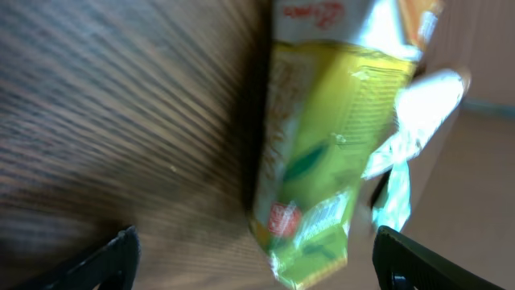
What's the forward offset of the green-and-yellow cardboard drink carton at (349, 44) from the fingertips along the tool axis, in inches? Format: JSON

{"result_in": 0.9}

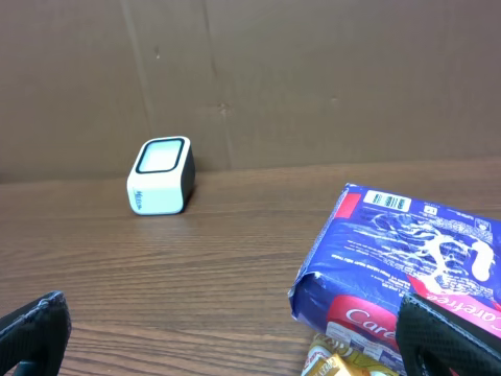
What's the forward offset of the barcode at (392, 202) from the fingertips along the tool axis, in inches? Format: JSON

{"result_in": 6.5}

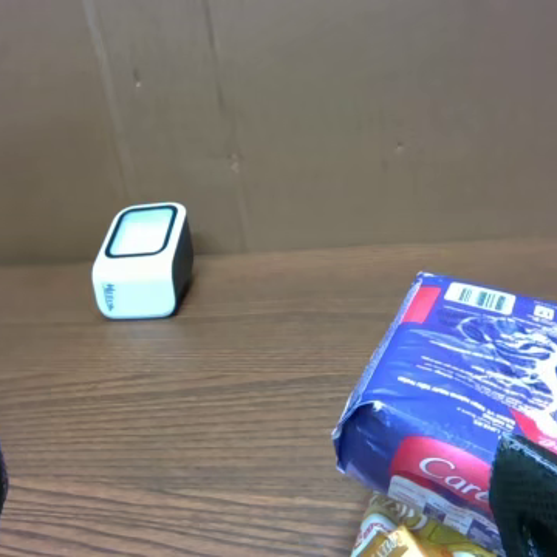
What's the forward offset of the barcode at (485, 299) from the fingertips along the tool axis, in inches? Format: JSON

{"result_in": 6.5}

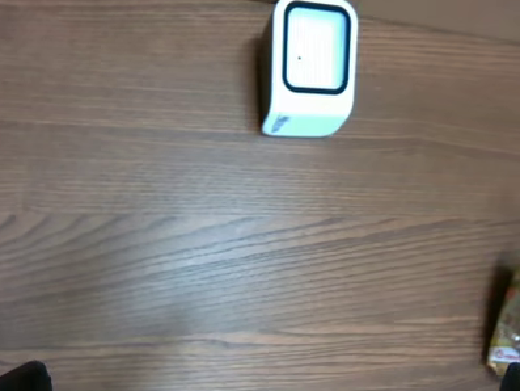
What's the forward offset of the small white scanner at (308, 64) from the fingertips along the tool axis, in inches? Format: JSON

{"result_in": 15.0}

